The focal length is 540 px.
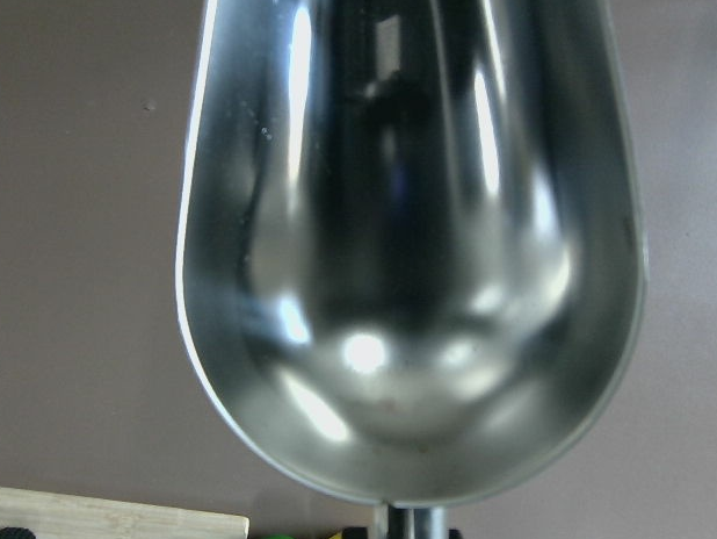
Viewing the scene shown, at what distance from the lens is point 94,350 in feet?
1.212

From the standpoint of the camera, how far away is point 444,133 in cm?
15.7

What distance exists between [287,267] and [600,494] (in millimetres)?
445

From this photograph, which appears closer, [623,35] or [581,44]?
[581,44]

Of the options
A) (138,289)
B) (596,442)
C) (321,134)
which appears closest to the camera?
(321,134)

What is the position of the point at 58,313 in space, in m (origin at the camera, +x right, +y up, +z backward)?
(-0.202, -0.029, -0.359)

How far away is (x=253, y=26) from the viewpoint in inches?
5.76

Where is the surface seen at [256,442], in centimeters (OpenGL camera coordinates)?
(-2.4, -4.0, -12.6)

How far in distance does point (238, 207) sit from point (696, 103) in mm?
396

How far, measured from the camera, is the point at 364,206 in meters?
0.155

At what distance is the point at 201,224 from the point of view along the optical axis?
139 mm

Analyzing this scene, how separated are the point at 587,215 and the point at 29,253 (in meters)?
0.339

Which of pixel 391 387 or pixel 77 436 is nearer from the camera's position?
pixel 391 387

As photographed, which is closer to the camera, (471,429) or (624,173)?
(471,429)

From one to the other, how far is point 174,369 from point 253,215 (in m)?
0.270

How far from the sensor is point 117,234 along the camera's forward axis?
1.160 ft

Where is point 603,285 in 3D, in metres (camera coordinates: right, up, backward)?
(0.070, -0.004, -0.154)

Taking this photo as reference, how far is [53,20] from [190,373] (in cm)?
24.2

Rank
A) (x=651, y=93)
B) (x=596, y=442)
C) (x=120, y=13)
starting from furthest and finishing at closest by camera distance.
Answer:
(x=596, y=442) → (x=651, y=93) → (x=120, y=13)

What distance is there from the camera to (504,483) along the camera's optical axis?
0.125 m

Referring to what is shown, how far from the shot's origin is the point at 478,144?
157 millimetres

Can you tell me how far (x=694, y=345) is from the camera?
17.80 inches

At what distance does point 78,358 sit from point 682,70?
478mm
